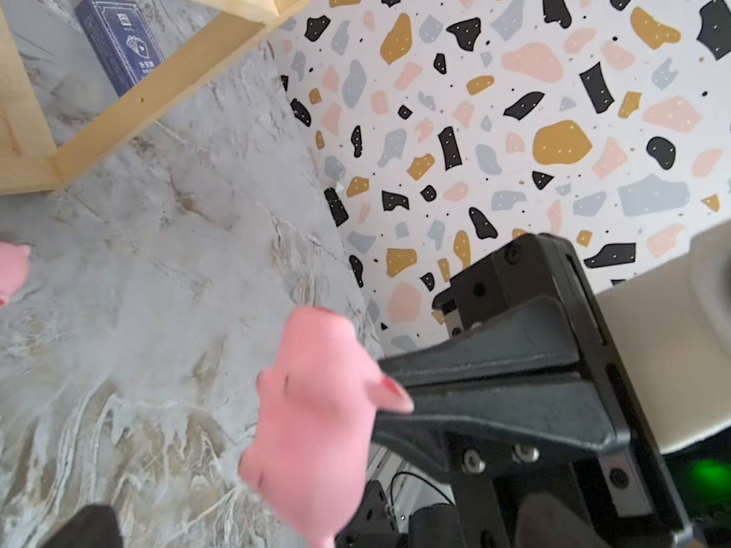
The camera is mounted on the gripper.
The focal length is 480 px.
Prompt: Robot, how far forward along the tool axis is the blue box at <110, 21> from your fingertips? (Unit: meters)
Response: 0.386 m

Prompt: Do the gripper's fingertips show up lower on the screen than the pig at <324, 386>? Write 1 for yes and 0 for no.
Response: 1

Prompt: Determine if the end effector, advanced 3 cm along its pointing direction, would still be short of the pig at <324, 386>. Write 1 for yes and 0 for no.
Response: 0

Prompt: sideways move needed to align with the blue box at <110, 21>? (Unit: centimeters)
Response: left by 17.7 cm

